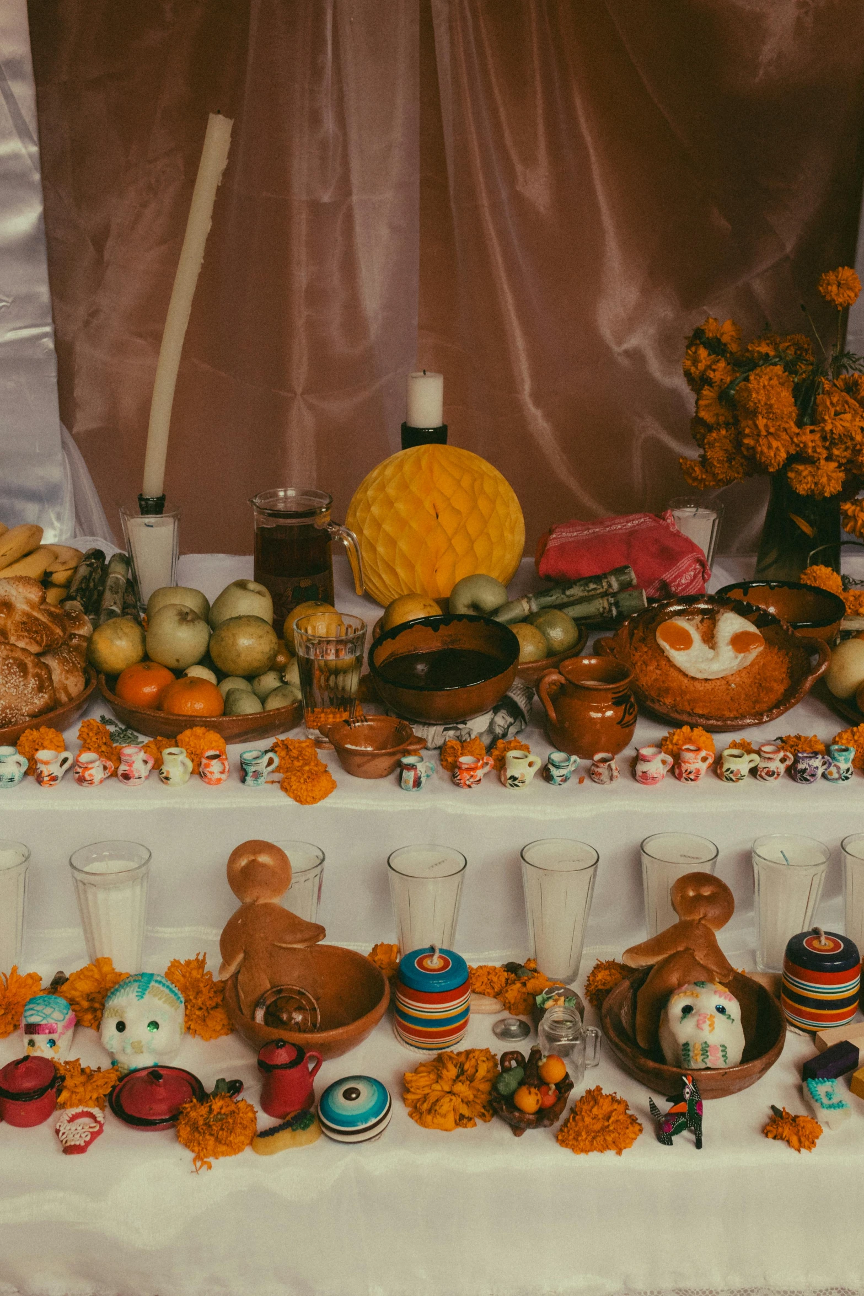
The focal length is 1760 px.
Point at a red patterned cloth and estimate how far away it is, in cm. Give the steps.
Position in the image: (622, 547)
Opposite edges: (538, 545), (706, 563)
Apparent size = √((706 - 538)² + (563 - 545)²) = 169 px
Physical size ≈ 19.6 cm
Depth = focal length × physical size / apparent size = 1760 × 19.6 / 169 = 204.1 cm
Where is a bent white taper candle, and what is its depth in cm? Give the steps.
Position in the image: (183, 300)
Opposite edges: (144, 494), (219, 116)
Apparent size = √((219 - 144)² + (494 - 116)²) = 385 px
Physical size ≈ 41.3 cm
Depth = focal length × physical size / apparent size = 1760 × 41.3 / 385 = 188.8 cm
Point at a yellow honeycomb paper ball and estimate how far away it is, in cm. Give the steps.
Position in the image: (434, 523)
Opposite edges: (355, 534), (521, 509)
Apparent size = √((521 - 355)² + (534 - 509)²) = 168 px
Physical size ≈ 19.3 cm
Depth = focal length × physical size / apparent size = 1760 × 19.3 / 168 = 202.2 cm
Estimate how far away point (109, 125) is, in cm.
265.8
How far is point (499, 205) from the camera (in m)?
2.725
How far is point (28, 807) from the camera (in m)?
1.714
